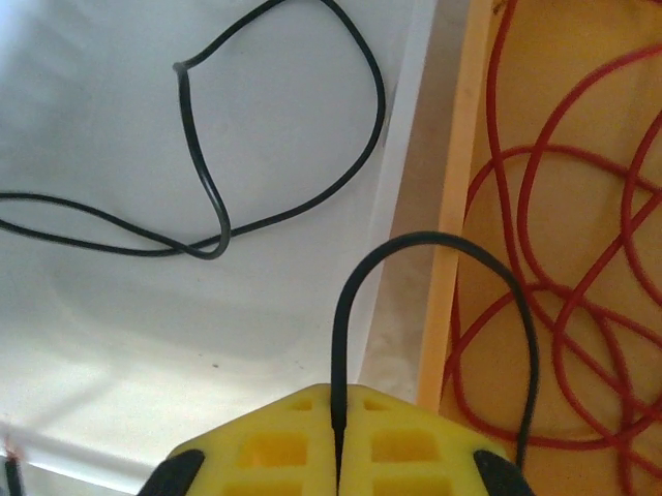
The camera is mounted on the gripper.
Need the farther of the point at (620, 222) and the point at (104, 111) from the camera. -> the point at (104, 111)
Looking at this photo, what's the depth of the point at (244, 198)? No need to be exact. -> 7 inches
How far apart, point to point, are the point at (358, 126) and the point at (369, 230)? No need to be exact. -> 2 inches
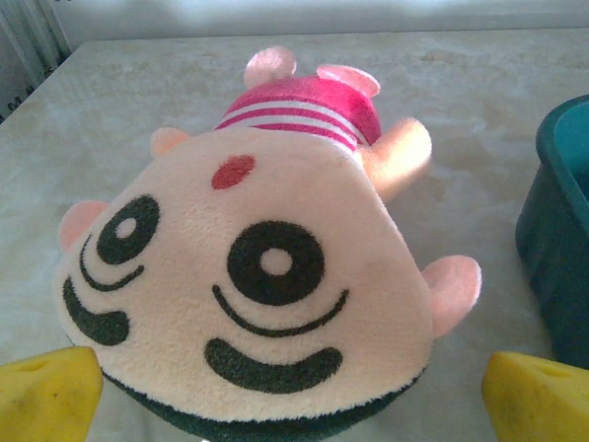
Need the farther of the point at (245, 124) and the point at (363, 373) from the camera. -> the point at (245, 124)
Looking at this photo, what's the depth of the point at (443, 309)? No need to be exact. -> 4 inches
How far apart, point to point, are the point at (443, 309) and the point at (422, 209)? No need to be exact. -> 5 inches
